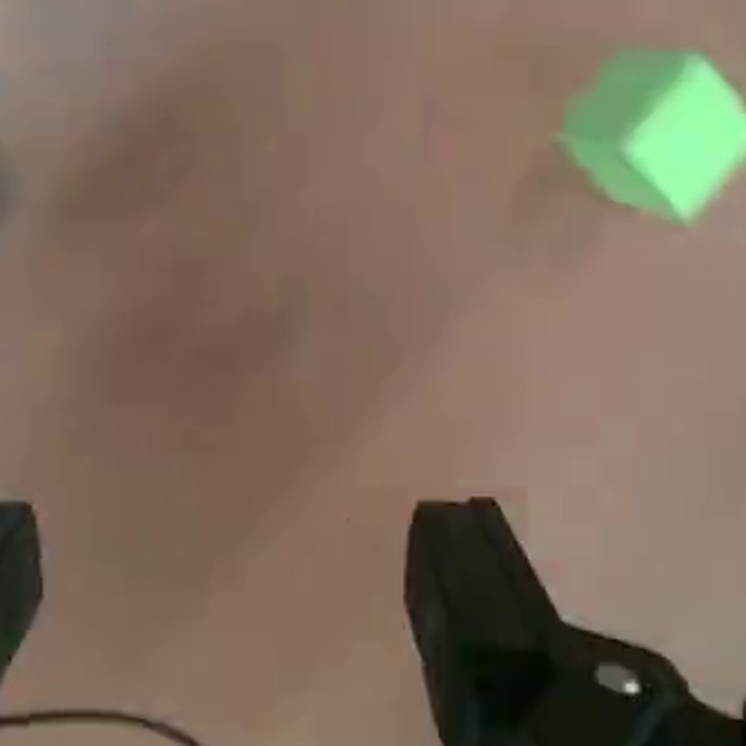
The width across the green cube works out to 0.084 m.
